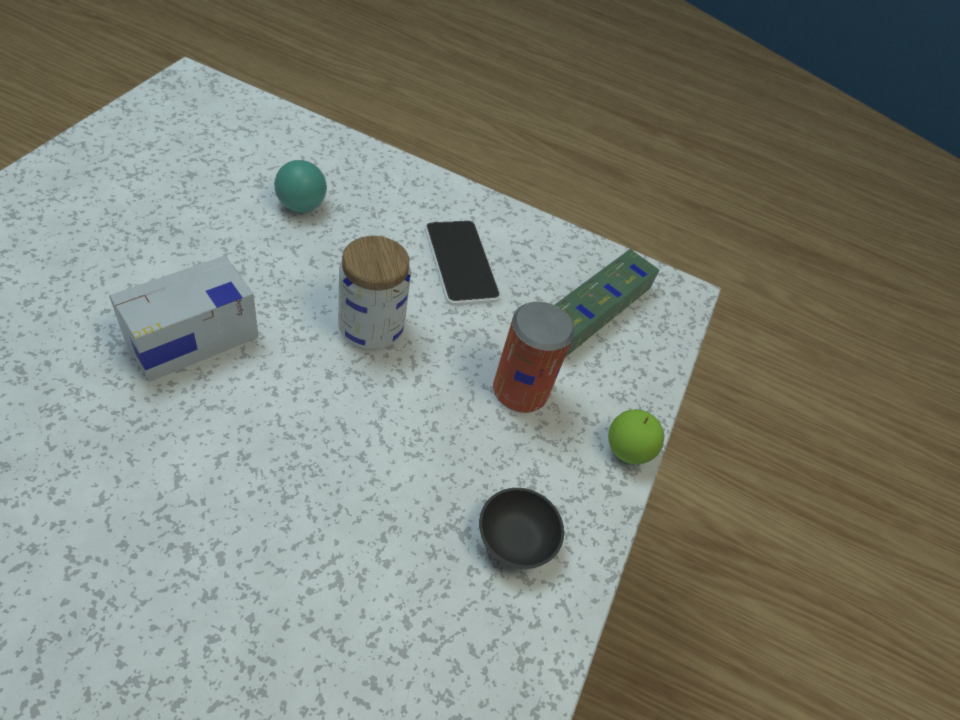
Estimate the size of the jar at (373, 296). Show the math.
Real span ≈ 12.7 cm
Edge pixels: (372, 348), (376, 236)
Span in pixels = √((376 − 372)² + (348 − 236)²) = 112 px
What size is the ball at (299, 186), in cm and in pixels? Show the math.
Real span ≈ 6.5 cm
Edge pixels: (274, 186), (326, 186)
Span in pixels = 326 − 274 = 52 px
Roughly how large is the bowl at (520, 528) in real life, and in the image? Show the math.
Real span ≈ 8.3 cm
Edge pixels: (479, 528), (563, 528)
Span in pixels = 563 − 479 = 84 px
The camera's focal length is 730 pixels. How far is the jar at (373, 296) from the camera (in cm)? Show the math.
Distance = focal length × real span ÷ span in pixels = 730 × 12.7 ÷ 112 = 82.8 cm
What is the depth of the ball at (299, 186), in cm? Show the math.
Distance = focal length × real span ÷ span in pixels = 730 × 6.5 ÷ 52 = 91.2 cm
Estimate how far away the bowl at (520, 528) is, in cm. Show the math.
Distance = focal length × real span ÷ span in pixels = 730 × 8.3 ÷ 84 = 72.1 cm
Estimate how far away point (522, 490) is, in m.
0.73
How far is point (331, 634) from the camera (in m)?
0.64
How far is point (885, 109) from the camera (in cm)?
285.9
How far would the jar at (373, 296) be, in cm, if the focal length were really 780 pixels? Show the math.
Distance = focal length × real span ÷ span in pixels = 780 × 12.7 ÷ 112 = 88.4 cm
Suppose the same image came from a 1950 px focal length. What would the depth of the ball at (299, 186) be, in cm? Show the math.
Distance = focal length × real span ÷ span in pixels = 1950 × 6.5 ÷ 52 = 243.8 cm
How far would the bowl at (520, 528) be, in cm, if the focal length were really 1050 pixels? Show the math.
Distance = focal length × real span ÷ span in pixels = 1050 × 8.3 ÷ 84 = 103.8 cm
